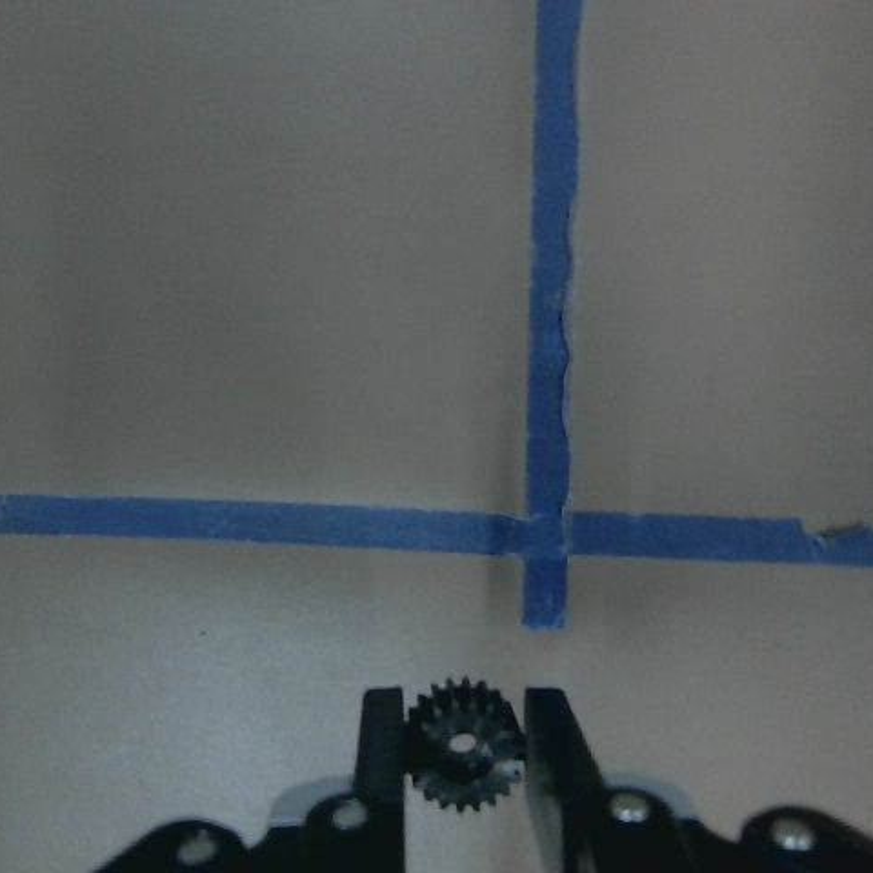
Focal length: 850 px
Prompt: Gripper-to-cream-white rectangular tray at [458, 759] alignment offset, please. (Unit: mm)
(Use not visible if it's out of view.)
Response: not visible

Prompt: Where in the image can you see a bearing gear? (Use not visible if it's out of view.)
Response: [457, 737]

